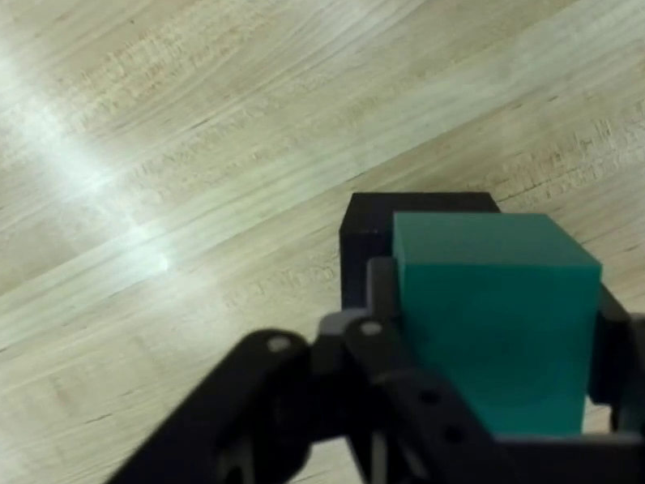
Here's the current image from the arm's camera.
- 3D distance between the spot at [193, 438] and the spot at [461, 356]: 3 inches
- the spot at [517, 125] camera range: 11 inches
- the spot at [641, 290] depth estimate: 11 inches
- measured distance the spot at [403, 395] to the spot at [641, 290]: 9 inches
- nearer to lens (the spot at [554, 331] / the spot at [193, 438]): the spot at [193, 438]
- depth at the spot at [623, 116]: 10 inches
